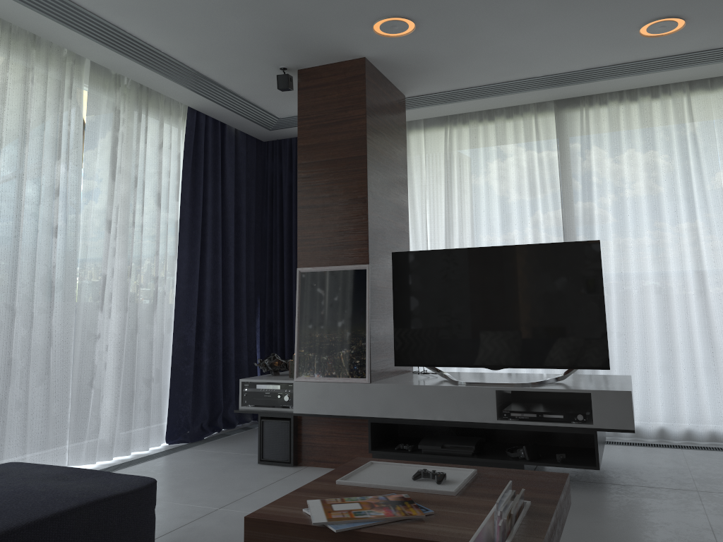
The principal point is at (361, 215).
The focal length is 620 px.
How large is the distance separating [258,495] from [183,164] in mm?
2618

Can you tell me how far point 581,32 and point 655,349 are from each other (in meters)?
2.34

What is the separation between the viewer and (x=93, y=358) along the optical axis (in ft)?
12.8

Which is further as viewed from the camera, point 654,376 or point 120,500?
point 654,376

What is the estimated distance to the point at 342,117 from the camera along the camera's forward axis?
4039mm

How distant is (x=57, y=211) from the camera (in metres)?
3.70

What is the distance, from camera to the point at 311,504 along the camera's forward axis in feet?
5.90

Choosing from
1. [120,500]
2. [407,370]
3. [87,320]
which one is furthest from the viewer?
[407,370]

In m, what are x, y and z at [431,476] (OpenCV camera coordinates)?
(0.23, 0.86, 2.06)

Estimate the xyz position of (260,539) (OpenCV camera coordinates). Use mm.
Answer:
(-276, 891, 1713)

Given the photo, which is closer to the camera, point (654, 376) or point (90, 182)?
point (90, 182)

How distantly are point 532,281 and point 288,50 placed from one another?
80.6 inches

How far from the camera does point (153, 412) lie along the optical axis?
4.41m

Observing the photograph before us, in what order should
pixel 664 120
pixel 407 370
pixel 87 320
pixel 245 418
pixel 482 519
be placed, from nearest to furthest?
pixel 482 519 < pixel 87 320 < pixel 407 370 < pixel 664 120 < pixel 245 418

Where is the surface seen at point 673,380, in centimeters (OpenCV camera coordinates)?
(218, 115, 435)

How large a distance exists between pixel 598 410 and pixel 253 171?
12.1 ft

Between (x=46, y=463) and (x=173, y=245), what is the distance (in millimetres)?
1697

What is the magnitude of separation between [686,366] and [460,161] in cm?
227

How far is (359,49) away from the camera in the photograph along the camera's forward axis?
12.9 ft

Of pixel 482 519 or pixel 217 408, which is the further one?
pixel 217 408

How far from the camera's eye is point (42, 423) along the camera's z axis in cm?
354

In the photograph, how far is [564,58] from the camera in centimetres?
412

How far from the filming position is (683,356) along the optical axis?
14.5 ft
